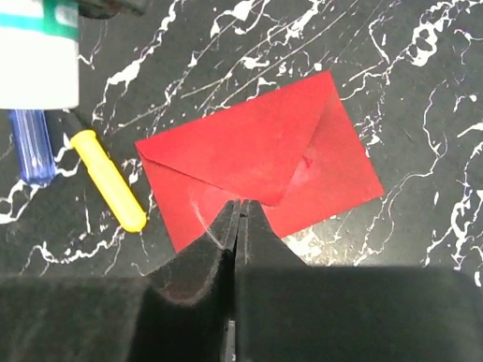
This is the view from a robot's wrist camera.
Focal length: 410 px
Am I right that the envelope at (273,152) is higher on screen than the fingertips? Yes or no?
yes
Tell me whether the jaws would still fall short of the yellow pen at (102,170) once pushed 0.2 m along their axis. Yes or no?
no
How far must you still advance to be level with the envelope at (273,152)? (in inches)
4.9 in
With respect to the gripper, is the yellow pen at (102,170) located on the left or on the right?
left
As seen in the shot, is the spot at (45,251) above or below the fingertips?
below
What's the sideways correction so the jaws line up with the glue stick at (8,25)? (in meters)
left 0.029 m
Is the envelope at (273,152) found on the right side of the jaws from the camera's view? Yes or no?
yes
